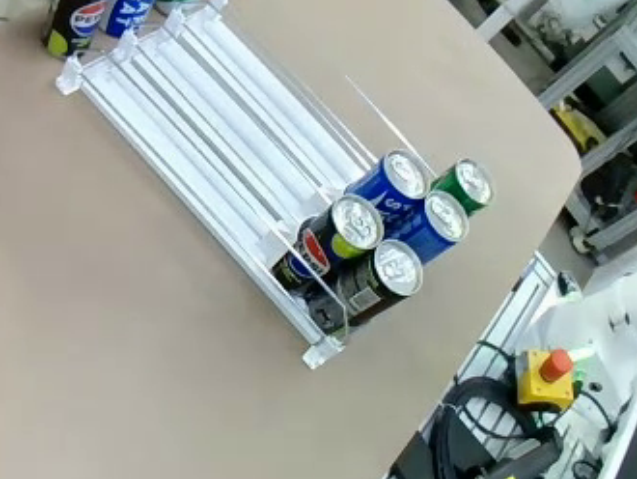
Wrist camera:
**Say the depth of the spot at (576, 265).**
2.542 meters

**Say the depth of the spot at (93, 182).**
0.622 meters

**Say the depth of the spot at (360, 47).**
0.931 meters

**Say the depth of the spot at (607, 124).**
2.621 meters

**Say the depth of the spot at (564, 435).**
1.009 meters

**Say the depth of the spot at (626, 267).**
2.356 meters

